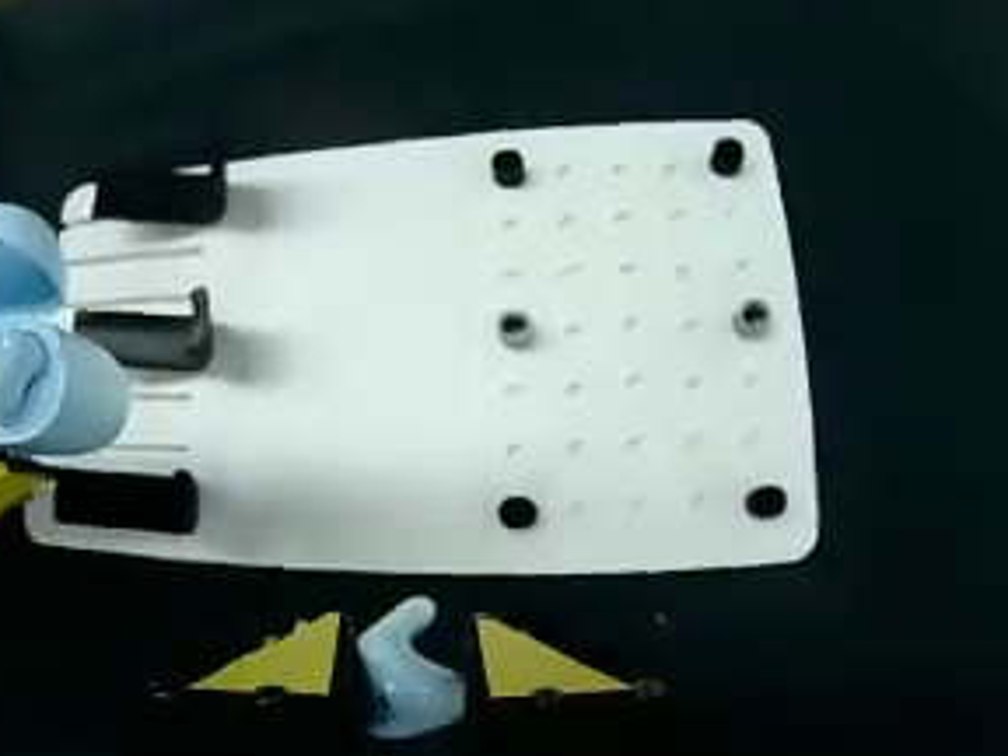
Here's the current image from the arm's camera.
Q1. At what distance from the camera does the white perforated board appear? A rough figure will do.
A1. 0.25 m.

